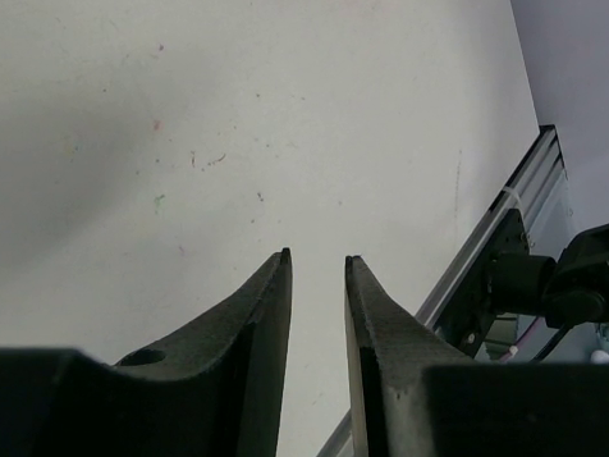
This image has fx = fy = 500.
**I wonder if pixel (517, 72) is further away from the camera than pixel (225, 246).**
yes

**What's nearer the camera in this picture, pixel (126, 307) or pixel (284, 232)?**
pixel (126, 307)

**Calculate the distance from pixel (494, 48) to pixel (517, 72). I need it in centimeters. Digits only.**
7.1

**I wonder if pixel (395, 123) is further away from the camera than pixel (232, 113).**
yes

**i need the depth for pixel (494, 48)
I need it in centimeters. Digits only.**
55.2

